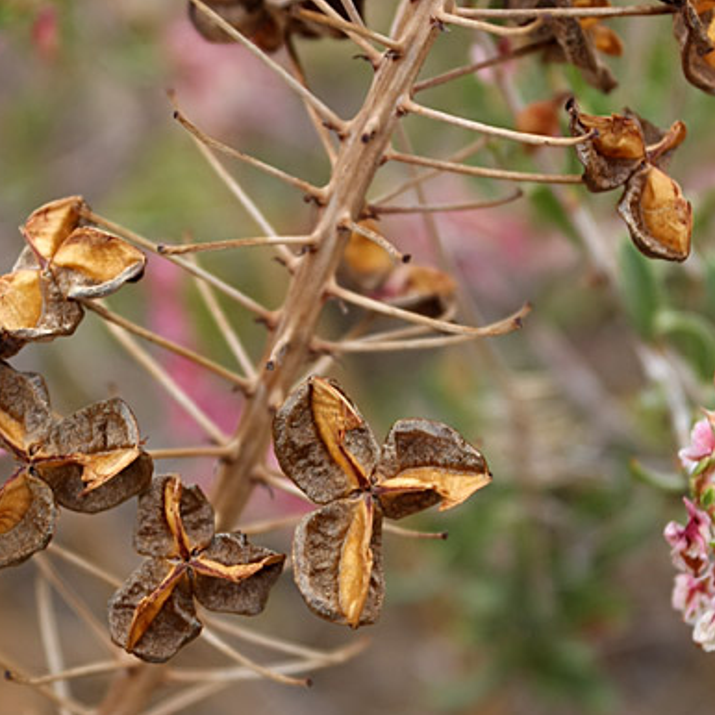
distance from camera to the dried plant specimen at x=362, y=491	20.1 cm
estimated depth of the spot at pixel x=295, y=432	20.0 cm
the spot at pixel x=95, y=260 distance from lens	20.6 cm
